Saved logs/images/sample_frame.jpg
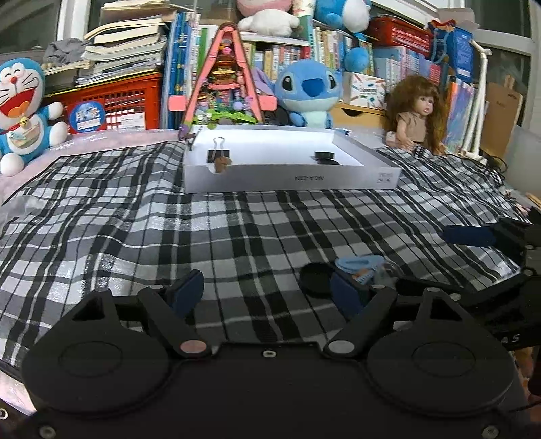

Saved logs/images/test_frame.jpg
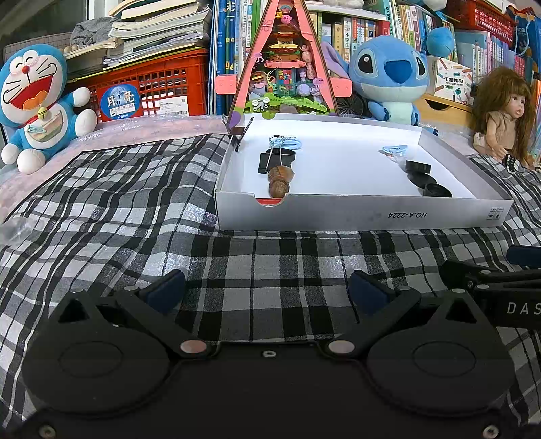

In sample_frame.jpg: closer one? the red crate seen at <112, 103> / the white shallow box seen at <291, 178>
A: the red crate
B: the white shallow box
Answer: B
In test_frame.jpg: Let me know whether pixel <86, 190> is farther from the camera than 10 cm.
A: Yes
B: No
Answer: A
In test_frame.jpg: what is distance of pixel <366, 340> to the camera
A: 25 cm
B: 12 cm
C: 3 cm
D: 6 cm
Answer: D
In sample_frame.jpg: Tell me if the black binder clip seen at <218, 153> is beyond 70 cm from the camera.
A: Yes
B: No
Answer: B
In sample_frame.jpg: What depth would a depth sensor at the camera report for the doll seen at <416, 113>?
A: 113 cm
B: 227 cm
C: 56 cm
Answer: C
